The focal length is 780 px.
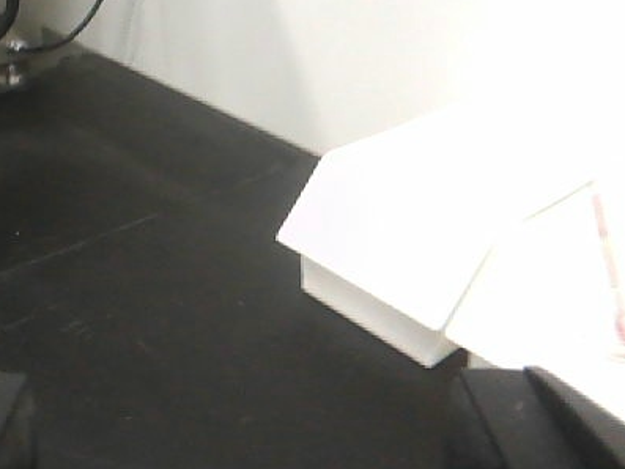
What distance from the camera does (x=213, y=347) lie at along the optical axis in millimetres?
587

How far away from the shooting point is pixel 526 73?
691mm

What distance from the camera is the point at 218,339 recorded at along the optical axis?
595 mm

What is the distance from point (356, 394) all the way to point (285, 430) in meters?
0.063

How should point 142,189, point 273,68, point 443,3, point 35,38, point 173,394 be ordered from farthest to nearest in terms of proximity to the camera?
1. point 35,38
2. point 273,68
3. point 142,189
4. point 443,3
5. point 173,394

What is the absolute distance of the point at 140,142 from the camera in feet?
2.940

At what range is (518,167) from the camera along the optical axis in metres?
0.711

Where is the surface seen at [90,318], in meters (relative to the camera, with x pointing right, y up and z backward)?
(-0.175, -0.067, -0.607)

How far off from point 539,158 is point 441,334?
0.723ft

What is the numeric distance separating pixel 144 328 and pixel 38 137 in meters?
0.390

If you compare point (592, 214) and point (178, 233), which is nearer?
point (592, 214)

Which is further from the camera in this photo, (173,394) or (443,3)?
(443,3)

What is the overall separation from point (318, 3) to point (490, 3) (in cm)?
20.0

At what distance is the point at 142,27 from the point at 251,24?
220 millimetres

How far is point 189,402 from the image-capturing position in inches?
20.95

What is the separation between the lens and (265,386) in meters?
0.553

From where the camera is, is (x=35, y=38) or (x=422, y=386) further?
(x=35, y=38)

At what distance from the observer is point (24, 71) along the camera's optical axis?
103.1 cm

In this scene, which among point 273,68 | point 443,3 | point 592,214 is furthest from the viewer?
point 273,68

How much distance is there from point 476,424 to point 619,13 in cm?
59.5

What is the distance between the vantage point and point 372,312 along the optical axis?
0.596 m

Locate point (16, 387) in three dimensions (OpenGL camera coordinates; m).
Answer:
(-0.039, -0.020, -0.102)

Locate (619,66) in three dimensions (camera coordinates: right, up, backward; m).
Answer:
(0.239, 0.132, -0.637)
